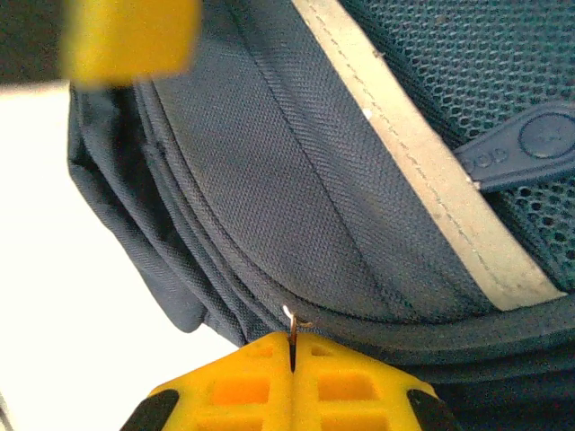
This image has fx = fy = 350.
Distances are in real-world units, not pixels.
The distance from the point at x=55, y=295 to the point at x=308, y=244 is 24.5 centimeters.
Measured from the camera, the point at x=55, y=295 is 25.3 centimeters away.
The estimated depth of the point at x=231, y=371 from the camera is 7.1 centimeters.
